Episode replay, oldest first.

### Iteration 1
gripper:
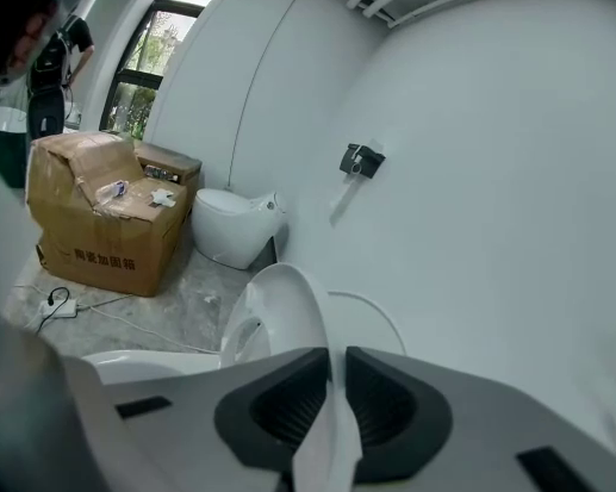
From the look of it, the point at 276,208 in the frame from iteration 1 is 1.21 meters from the camera.
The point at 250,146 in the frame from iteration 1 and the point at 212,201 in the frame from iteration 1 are 0.70 meters apart.

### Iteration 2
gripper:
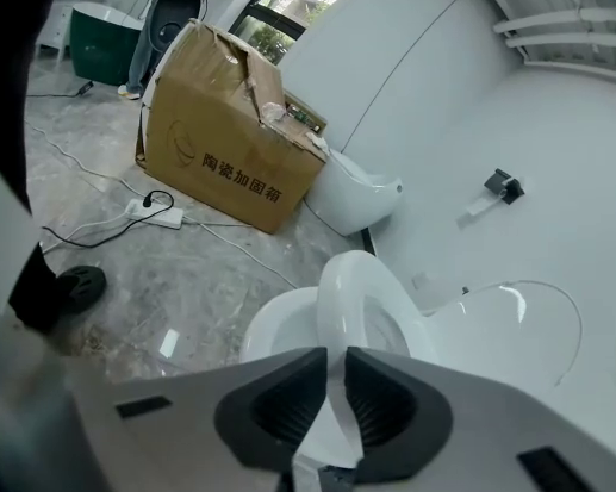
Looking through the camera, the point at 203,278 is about 0.62 meters away.
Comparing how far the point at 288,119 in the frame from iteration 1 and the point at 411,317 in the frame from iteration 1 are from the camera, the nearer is the point at 411,317 in the frame from iteration 1.
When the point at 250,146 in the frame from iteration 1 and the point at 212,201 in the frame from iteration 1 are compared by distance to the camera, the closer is the point at 212,201 in the frame from iteration 1.
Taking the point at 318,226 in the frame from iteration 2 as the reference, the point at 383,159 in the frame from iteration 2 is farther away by 0.25 meters.
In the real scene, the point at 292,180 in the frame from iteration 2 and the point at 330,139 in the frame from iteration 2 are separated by 1.13 meters, point to point.
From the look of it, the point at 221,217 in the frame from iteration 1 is 1.16 meters from the camera.
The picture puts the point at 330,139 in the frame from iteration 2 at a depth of 1.58 meters.
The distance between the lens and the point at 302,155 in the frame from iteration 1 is 1.63 meters.
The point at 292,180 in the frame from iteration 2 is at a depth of 0.76 meters.
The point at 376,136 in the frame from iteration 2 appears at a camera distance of 1.47 meters.
